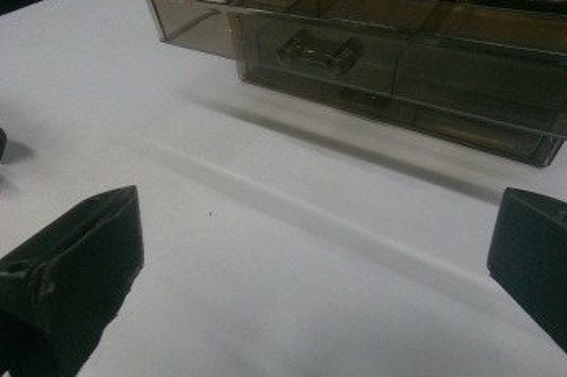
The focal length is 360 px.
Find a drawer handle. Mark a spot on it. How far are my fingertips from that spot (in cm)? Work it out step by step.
Where the fingertips would meet: at (306, 200), depth: about 11.2 cm
Drawer handle: at (305, 49), depth: about 16.7 cm
Forward = object depth - fingertip depth = 16.7 - 11.2 = 5.5 cm
Right of the fingertips: about 0.4 cm
Down from the fingertips: about -6.8 cm
Straight-line distance = sqrt(forward^2 + right^2 + down^2) = sqrt(5.5^2 + 0.4^2 + (-6.8)^2) = 8.8 cm
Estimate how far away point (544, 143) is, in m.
0.203
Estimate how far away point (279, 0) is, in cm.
24.4
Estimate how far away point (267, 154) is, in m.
0.241
